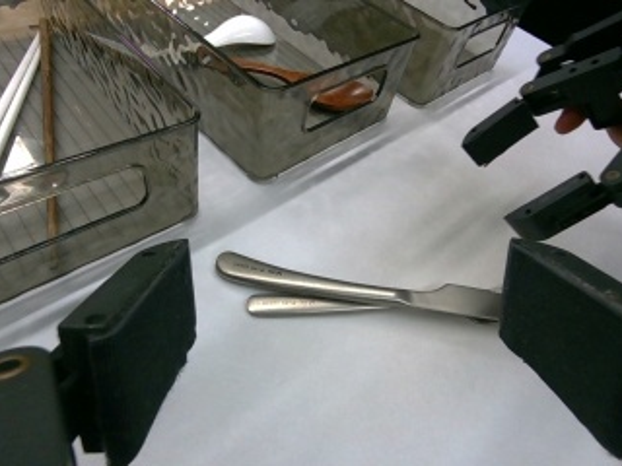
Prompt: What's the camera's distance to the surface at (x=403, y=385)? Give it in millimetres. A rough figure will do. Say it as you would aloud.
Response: Two hundred twenty-five millimetres

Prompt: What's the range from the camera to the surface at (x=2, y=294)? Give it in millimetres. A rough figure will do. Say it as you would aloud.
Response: Two hundred seven millimetres

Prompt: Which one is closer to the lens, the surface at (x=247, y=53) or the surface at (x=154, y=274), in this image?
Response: The surface at (x=154, y=274)

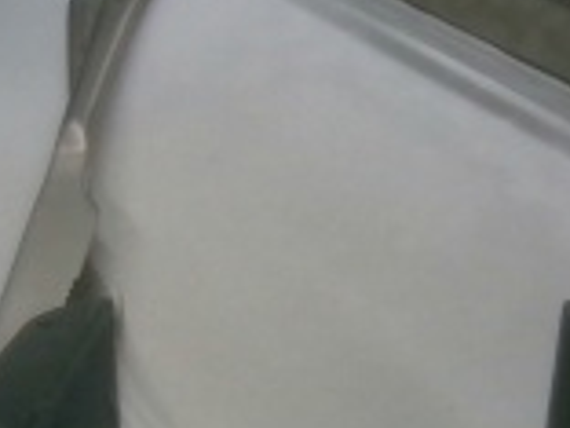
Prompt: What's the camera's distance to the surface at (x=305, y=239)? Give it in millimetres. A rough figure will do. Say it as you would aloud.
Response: Two hundred forty-one millimetres

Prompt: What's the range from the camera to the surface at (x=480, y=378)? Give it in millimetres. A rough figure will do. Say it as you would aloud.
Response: Two hundred nine millimetres

